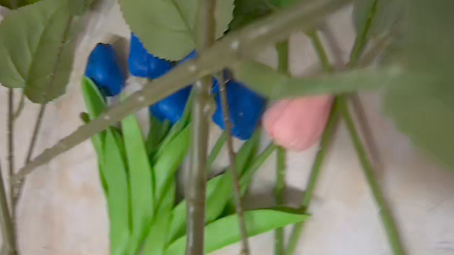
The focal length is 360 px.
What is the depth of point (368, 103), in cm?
23.2
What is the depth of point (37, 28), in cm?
31.7
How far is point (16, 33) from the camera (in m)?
0.311
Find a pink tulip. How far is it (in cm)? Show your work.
Position in the image: (297, 121)
Opposite edges: (264, 128), (327, 121)
Span in the image = sqrt((327 - 264)^2 + (128 - 121)^2) = 63 px
Real span: about 3.7 cm
Depth = focal length * real span / span in the image = 360 * 3.7 / 63 = 21.1 cm
